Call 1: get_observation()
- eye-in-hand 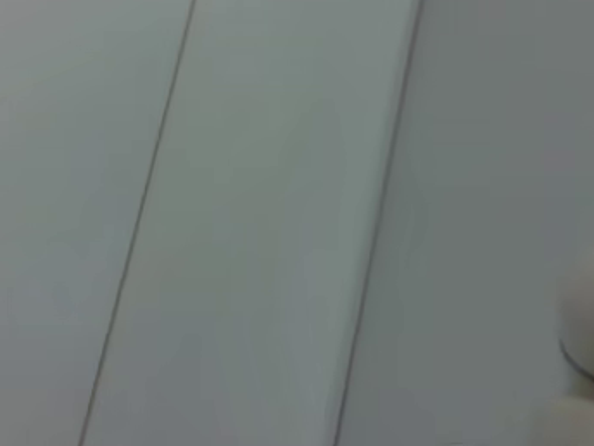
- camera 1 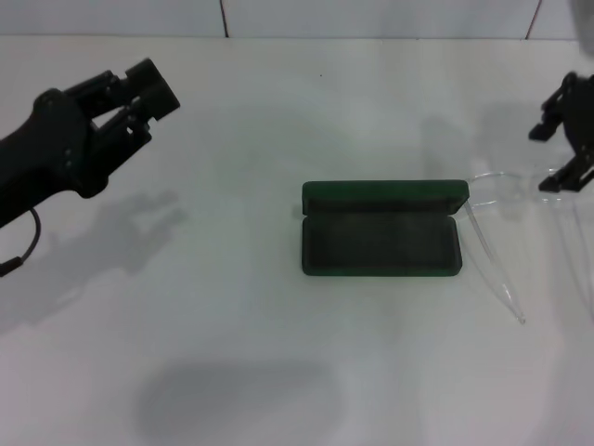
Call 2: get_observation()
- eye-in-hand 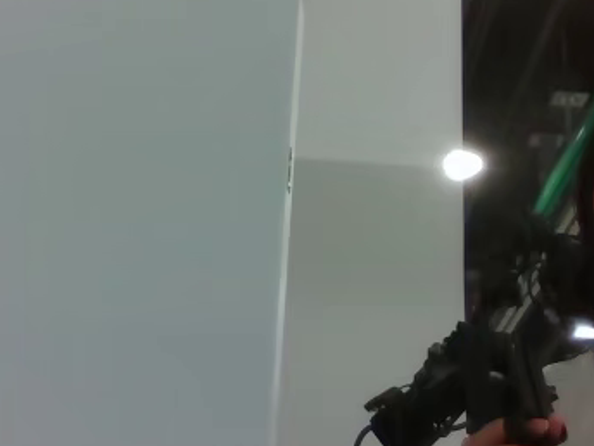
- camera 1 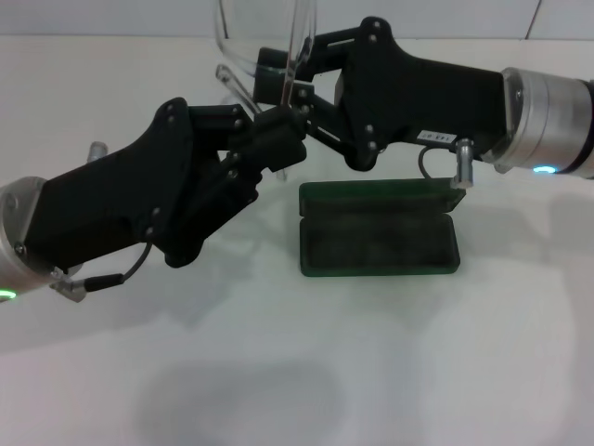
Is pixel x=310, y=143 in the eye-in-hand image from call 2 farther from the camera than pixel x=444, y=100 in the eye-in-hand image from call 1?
Yes.

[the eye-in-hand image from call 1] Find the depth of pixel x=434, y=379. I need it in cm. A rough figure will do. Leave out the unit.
97

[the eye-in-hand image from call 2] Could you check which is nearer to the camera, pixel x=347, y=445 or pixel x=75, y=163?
pixel x=75, y=163

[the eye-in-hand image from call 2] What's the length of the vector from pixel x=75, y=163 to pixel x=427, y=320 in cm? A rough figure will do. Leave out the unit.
112

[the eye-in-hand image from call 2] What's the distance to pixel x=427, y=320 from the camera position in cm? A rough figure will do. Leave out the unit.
196

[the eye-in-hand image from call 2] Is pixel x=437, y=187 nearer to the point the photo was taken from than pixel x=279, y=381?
No.

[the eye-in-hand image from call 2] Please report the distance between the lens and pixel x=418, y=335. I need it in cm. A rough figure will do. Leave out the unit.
195

